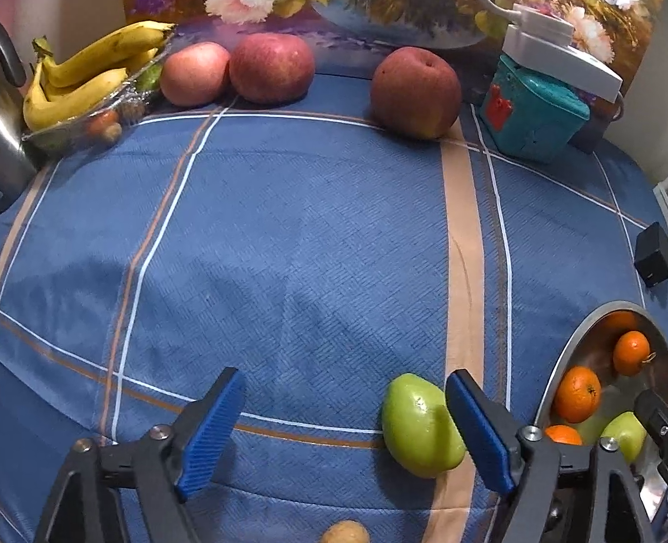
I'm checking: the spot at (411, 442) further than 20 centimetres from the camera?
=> no
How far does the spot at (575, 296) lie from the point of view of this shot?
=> 17.4 centimetres
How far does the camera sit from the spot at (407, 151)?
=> 21.5 centimetres
